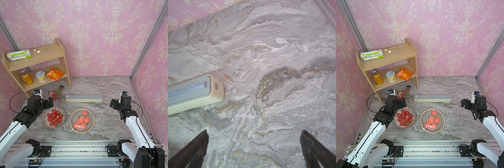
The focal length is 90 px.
Relative to my gripper, is the box @ (169, 98) on the left or the right? Tell me briefly. -> Going by the photo, left.
Let me know the depth of the box @ (169, 98). Tell me briefly. -> The depth is 22.9 centimetres.
